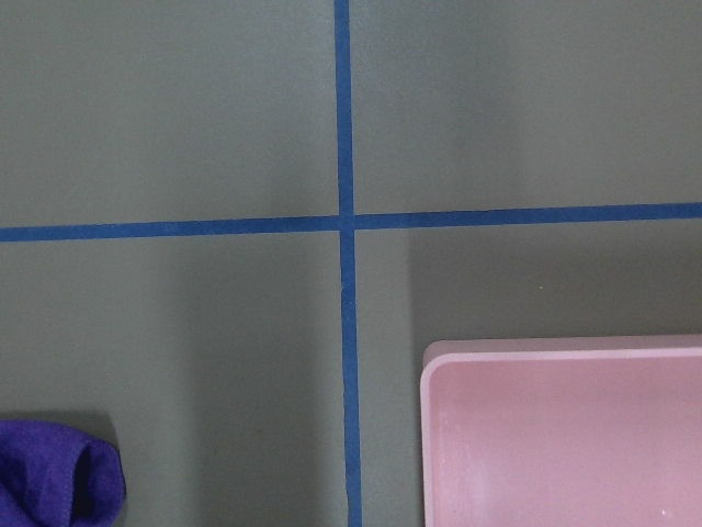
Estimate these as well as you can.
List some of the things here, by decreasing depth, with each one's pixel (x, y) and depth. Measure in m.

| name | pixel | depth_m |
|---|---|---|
| purple cloth | [52, 474] | 0.329 |
| pink plastic bin | [574, 432] | 0.325 |

